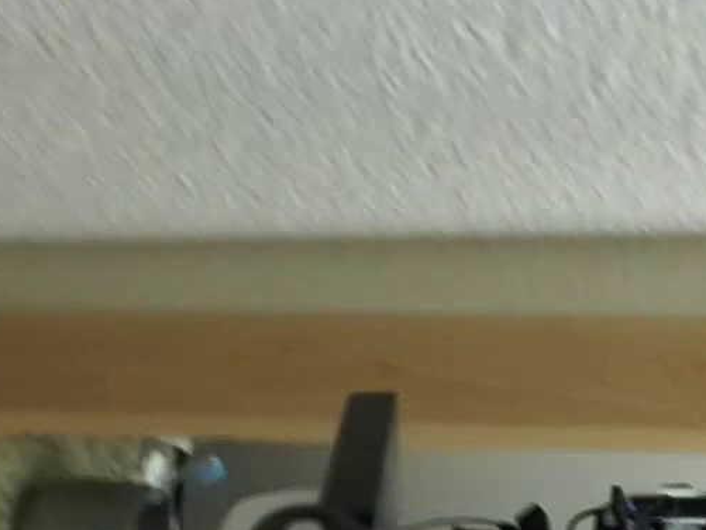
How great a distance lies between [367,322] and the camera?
1.704 ft

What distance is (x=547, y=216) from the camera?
0.48 meters

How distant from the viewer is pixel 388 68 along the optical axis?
0.35 m

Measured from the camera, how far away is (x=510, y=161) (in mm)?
417

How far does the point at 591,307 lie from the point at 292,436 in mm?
162

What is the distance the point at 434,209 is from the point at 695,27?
0.20 metres

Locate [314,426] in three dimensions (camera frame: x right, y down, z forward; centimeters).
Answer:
(-1.8, 8.0, 51.7)

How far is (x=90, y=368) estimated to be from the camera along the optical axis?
22.42 inches

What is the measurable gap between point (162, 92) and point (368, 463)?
0.28m

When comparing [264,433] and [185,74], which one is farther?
[264,433]

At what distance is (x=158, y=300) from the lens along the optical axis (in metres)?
0.57

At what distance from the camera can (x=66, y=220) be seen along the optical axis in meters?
0.56

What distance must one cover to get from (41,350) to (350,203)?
201 mm

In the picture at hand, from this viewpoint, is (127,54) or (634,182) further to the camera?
(634,182)

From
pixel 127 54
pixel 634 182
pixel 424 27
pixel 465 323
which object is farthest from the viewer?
pixel 465 323

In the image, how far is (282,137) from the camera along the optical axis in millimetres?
420

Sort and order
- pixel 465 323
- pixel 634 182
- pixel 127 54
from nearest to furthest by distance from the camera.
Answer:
pixel 127 54 → pixel 634 182 → pixel 465 323

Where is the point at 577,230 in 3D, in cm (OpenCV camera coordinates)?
(10.8, -1.7, 49.2)

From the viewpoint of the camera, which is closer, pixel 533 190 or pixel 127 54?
pixel 127 54

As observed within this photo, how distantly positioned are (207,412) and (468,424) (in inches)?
5.46

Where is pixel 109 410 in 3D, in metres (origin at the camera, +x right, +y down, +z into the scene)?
(-0.125, 0.077, 0.560)

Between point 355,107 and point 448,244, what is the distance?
0.512 feet

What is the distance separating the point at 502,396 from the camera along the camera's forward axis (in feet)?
1.59
